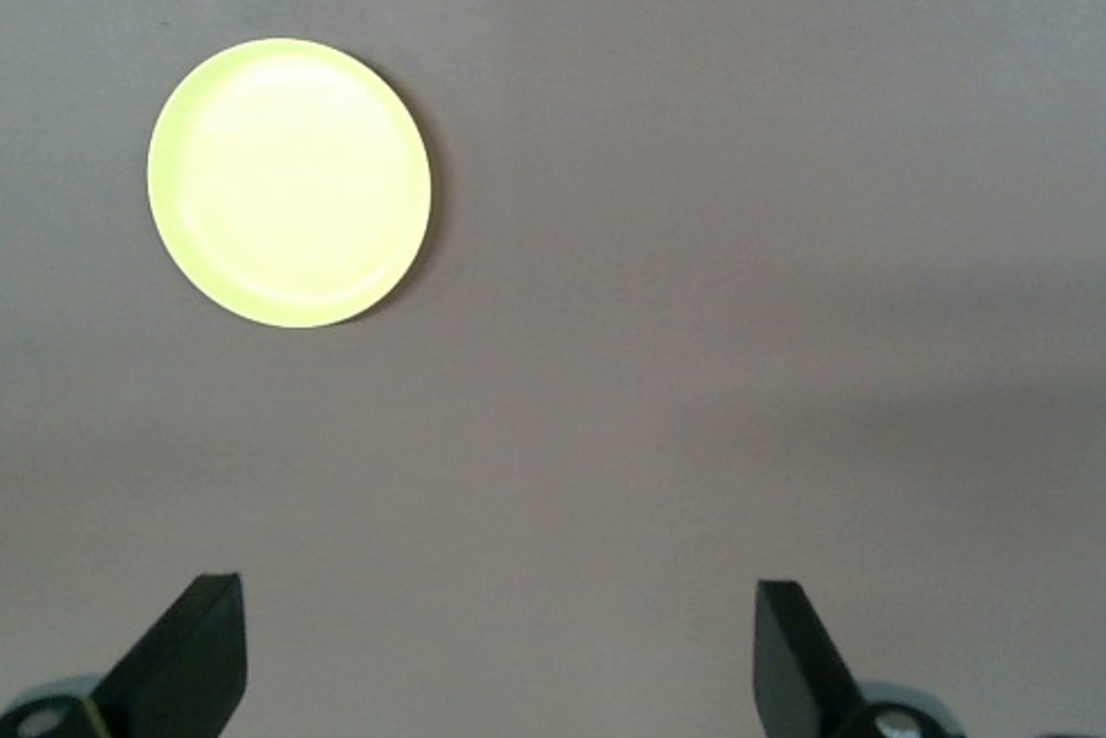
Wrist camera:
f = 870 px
> Would the yellow disc at (x=288, y=176) go between two walls 100 mm apart? Return a boolean.
false
> Depth estimate for the yellow disc at (x=288, y=176), please. Tell me briefly.
From where the picture was taken, the yellow disc at (x=288, y=176) is about 567 mm away.
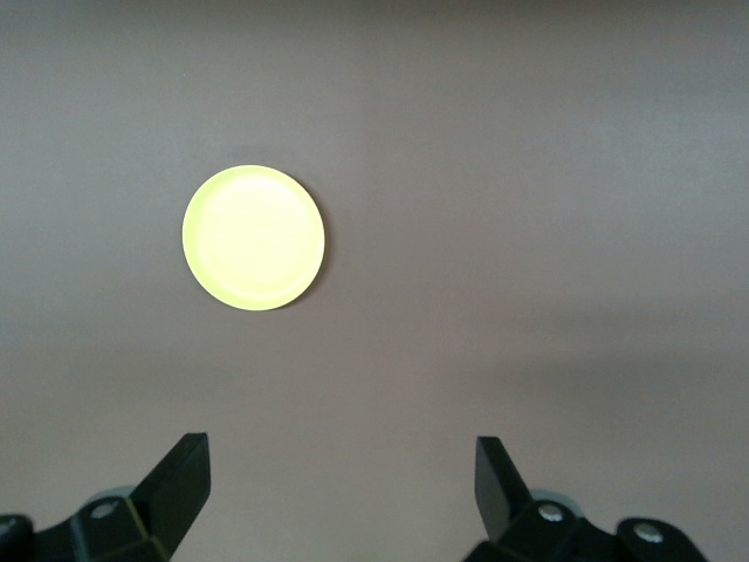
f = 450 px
> Depth estimate for the yellow disc at (x=253, y=233), please. Tell me briefly.
From where the picture was taken, the yellow disc at (x=253, y=233) is about 588 mm away.
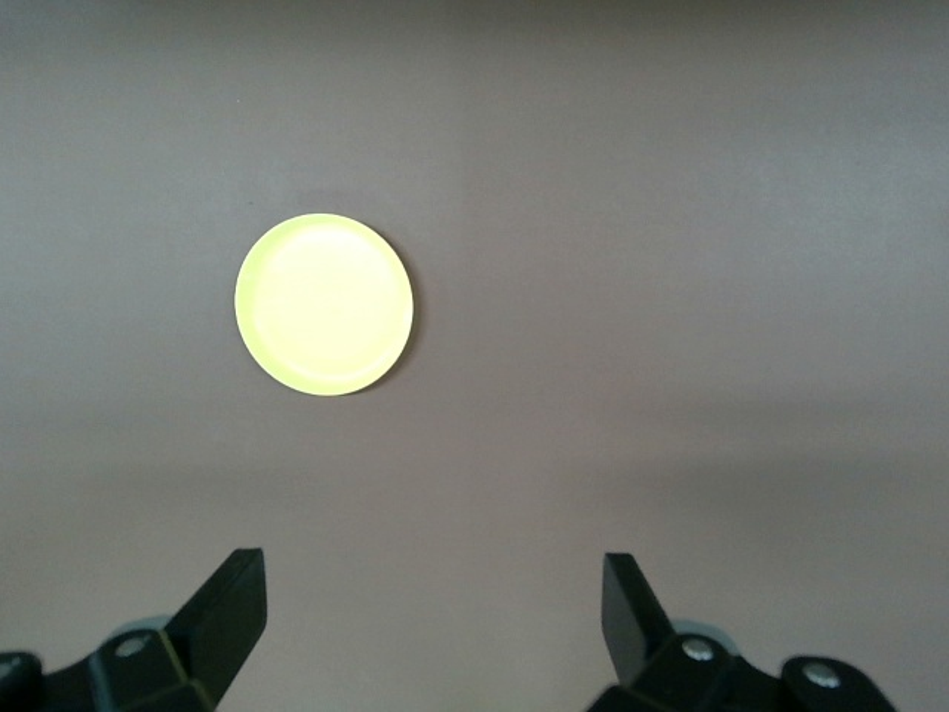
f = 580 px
> Depth estimate for the yellow disc at (x=323, y=289), please. Tell me briefly.
From where the picture was taken, the yellow disc at (x=323, y=289) is about 595 mm away.
